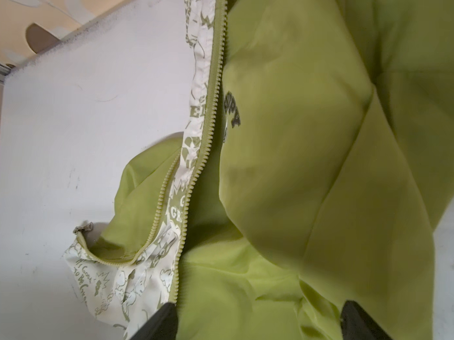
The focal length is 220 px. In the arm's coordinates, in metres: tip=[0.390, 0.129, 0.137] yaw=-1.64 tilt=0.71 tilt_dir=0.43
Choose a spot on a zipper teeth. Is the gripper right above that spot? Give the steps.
Zipper teeth: at (222, 38)
Going straight down, the gripper lands at: (307, 264)
Offset right in the image ≈ -0.051 m
Offset up in the image ≈ 0.182 m
Image right, in the arm's axes = (cos(yaw), sin(yaw)) = (cos(-1.64), sin(-1.64)) = (-0.069, -0.998)
Image up, in the arm's axes = (-sin(yaw), cos(yaw)) = (0.998, -0.069)
Move = offset right × image right + offset up × image up = -0.051 × (-0.069, -0.998) + 0.182 × (0.998, -0.069) = (0.185, 0.038) m
Target = tip + move = (0.390, 0.129) + (0.185, 0.038) = (0.575, 0.167) m
Length of the move = √(0.185² + 0.038²) = 0.189 m
Lined up (within 0.02 m)? 0.189 ≥ 0.02, so no
